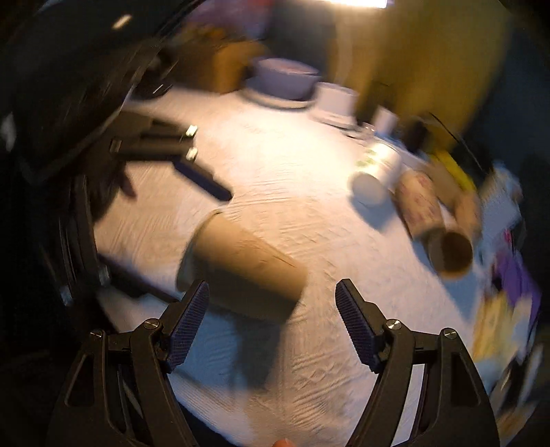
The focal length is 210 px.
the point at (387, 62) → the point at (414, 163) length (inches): 9.4
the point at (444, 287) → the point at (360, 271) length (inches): 5.9
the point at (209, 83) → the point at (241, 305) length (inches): 18.9
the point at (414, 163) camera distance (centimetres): 37.9
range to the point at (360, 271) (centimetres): 21.6
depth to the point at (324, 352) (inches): 6.3
